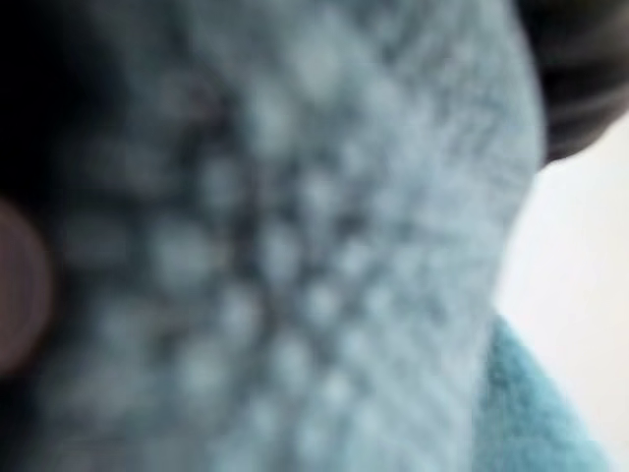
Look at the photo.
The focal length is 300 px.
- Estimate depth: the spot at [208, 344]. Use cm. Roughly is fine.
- About 3 centimeters.
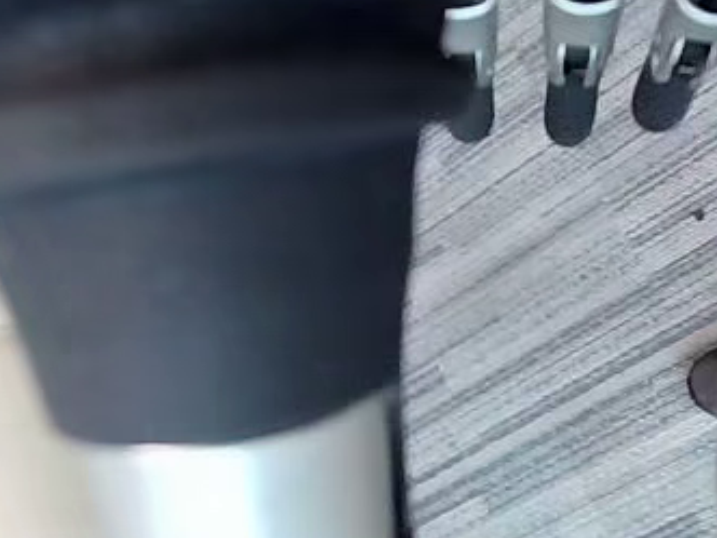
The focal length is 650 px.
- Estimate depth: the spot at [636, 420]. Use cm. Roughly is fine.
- About 54 centimeters.
